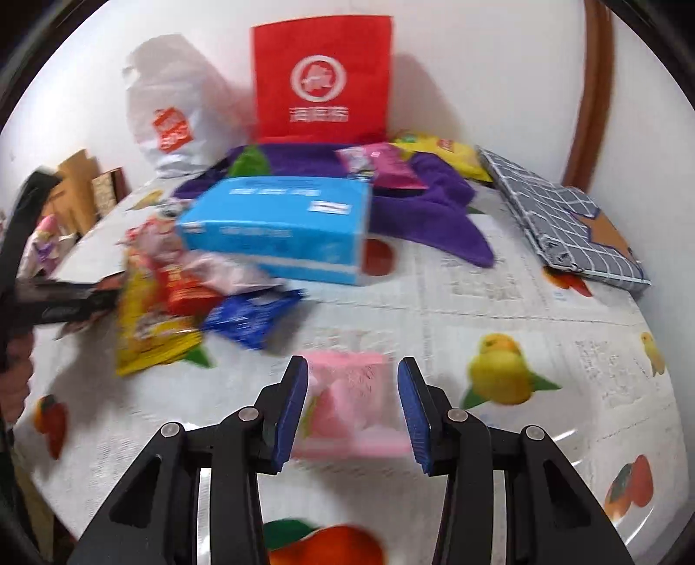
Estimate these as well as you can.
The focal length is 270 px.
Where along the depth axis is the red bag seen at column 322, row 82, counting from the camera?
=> approximately 32.0 cm
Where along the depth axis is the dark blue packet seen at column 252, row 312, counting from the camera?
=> approximately 16.3 cm
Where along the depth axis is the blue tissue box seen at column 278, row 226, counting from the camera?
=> approximately 17.7 cm
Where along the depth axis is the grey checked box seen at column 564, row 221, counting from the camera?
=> approximately 30.2 cm
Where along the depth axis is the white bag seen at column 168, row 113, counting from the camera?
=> approximately 30.7 cm
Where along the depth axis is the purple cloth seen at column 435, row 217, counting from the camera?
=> approximately 24.0 cm
